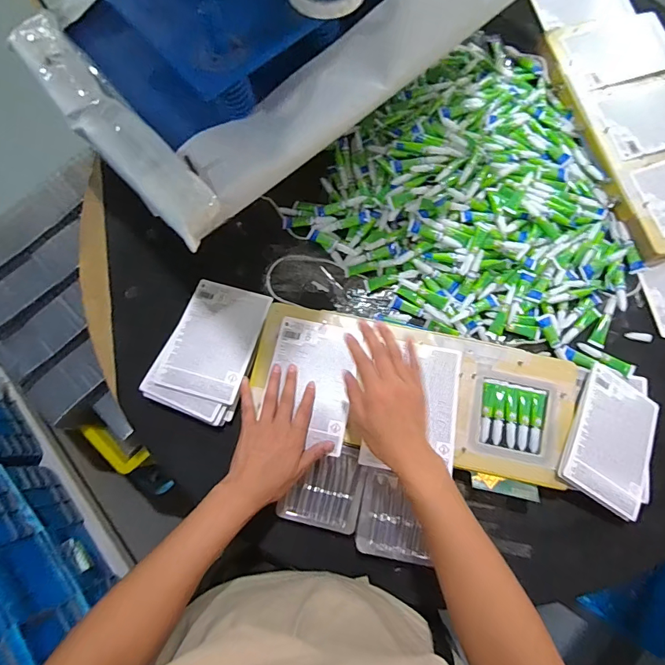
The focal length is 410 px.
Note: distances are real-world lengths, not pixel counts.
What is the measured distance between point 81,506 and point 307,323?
55.4 centimetres

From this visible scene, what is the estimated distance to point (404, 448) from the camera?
43.3cm

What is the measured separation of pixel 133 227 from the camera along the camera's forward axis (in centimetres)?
65.8

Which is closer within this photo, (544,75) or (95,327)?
(95,327)

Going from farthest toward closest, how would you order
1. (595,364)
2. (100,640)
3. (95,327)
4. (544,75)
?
1. (544,75)
2. (95,327)
3. (595,364)
4. (100,640)

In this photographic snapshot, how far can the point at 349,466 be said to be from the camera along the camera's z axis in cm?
54.7

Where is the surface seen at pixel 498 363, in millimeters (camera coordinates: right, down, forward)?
(225, 42, 559)

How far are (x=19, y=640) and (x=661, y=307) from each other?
93.8cm

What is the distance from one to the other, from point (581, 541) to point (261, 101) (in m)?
0.700

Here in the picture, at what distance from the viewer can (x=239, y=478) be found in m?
0.466

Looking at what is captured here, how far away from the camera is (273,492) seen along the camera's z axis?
1.553 ft

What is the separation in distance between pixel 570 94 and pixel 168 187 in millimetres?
640

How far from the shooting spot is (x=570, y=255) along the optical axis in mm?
612

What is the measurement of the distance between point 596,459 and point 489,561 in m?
0.243

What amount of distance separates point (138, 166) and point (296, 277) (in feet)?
0.824

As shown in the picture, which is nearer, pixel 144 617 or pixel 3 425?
pixel 144 617

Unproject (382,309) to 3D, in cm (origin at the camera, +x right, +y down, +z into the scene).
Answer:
(7.4, -3.3, 61.3)

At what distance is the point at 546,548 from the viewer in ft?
1.766

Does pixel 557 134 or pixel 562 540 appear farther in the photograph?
pixel 557 134

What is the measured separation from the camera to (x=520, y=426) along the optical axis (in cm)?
54.2

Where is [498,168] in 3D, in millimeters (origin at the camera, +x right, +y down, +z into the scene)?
(250, -246, 620)

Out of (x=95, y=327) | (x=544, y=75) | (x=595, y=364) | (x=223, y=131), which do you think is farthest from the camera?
(x=544, y=75)

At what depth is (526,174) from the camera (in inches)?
24.78
